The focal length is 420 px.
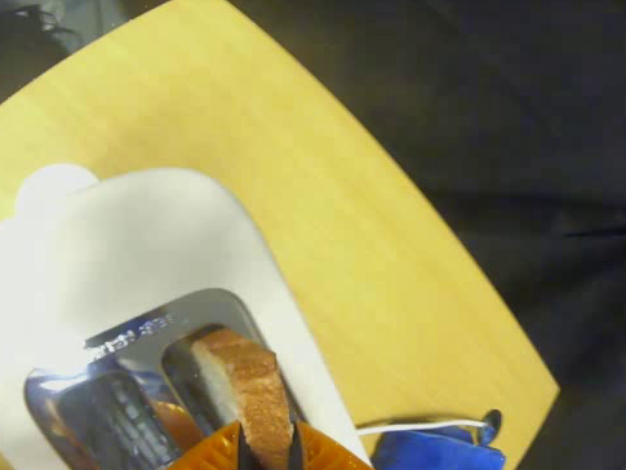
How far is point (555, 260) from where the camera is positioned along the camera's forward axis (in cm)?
75.6

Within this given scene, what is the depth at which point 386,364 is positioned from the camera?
1.274 ft

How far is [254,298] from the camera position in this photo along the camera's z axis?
167 mm

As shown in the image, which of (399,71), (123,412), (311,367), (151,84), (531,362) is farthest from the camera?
(399,71)

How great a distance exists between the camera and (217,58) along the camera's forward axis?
1.187ft

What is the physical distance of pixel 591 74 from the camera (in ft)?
1.58

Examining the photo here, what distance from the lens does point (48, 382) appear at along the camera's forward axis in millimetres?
121

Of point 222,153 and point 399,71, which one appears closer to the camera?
point 222,153

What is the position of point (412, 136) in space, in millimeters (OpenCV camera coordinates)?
(202, -228, 816)

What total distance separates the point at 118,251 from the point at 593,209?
2.646ft

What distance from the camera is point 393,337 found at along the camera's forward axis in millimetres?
397

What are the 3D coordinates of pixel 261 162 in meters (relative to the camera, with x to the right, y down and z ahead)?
(-0.044, -0.074, 0.367)

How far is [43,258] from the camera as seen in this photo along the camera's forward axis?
128 mm

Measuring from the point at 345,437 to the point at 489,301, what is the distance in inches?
14.05

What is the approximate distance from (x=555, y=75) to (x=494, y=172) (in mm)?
276

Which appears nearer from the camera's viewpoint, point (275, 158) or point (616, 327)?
point (275, 158)

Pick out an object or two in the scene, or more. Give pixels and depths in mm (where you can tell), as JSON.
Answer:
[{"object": "white toaster", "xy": [110, 276], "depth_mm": 140}, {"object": "bread slice", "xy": [245, 388]}]

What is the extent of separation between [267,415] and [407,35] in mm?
695
